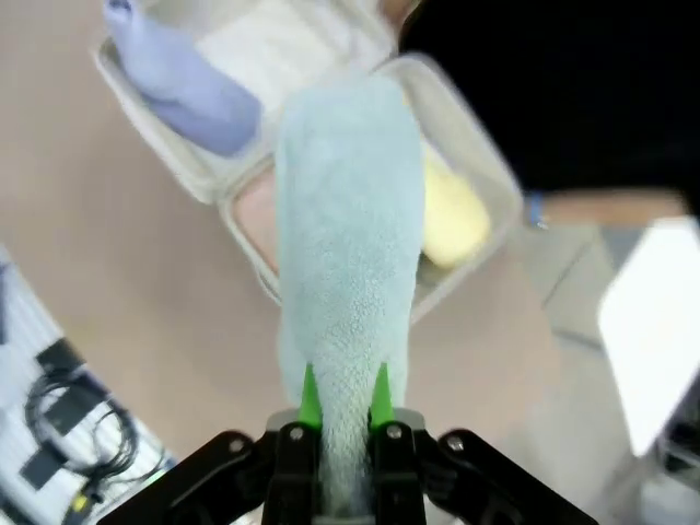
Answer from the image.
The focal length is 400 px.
Depth to pixel [658, 290], please. I need it in millimeters. Return JSON.
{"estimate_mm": 777}
Which is further off, pixel [615, 197] or pixel [525, 400]? Return JSON.
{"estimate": "pixel [525, 400]"}
depth from camera for pixel [205, 188]
I need it in millimeters. Return JSON.
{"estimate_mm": 353}
Find the distance between pixel [49, 105] and the camera. I need it in millimeters. Return JSON.
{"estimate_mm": 398}
What's the depth of pixel [601, 482] in this frame? I need it in millimeters. Return JSON.
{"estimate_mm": 2210}
Could you estimate how far pixel [210, 277] is from the camera? I need it in millimeters. Return JSON.
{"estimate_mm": 488}
Find the real distance, not the image one, between pixel [210, 277] and pixel [205, 188]. I need it in millimeters. Return JSON.
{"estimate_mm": 165}
Distance from pixel [601, 482] to pixel [525, 400]? I need it in millimeters. Return JSON.
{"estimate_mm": 2548}
